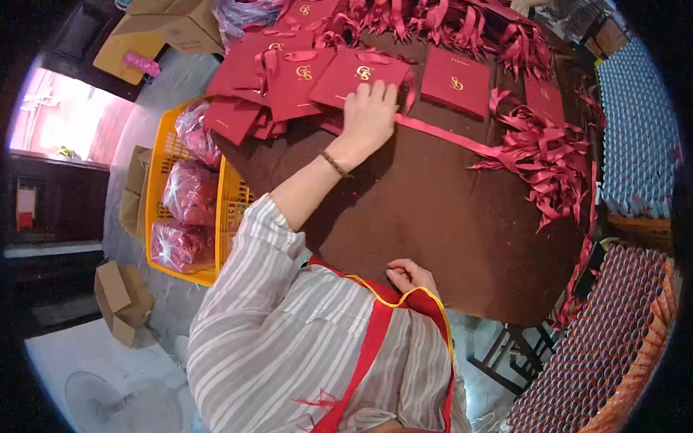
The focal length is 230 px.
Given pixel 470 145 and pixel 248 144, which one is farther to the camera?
pixel 248 144

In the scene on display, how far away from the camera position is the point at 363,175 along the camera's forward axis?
0.415 m

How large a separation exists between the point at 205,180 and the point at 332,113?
52.3 centimetres

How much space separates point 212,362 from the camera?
0.125m

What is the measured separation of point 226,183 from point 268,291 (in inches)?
20.46

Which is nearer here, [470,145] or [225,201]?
[470,145]

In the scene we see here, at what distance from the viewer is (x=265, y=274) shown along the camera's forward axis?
245 mm

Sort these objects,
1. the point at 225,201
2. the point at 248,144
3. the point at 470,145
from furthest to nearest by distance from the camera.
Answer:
1. the point at 225,201
2. the point at 248,144
3. the point at 470,145

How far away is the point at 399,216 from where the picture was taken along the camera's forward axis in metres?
0.411

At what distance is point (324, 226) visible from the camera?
1.435ft

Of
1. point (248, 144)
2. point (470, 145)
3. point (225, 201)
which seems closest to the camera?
point (470, 145)

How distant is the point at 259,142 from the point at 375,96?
0.260m

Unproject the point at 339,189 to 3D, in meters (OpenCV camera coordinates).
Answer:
(-0.013, -0.051, 0.422)

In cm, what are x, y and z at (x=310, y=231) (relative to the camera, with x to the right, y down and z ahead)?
(-7.1, 2.9, 44.2)

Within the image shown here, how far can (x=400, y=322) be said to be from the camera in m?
0.234

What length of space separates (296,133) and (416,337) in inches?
16.10

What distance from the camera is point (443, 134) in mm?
392

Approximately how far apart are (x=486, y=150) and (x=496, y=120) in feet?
0.276

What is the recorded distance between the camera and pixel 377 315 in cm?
22.1

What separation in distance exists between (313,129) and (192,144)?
0.454 meters

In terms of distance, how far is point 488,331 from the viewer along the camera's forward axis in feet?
2.823

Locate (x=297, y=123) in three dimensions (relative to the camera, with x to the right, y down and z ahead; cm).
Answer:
(-9.7, -18.7, 41.5)
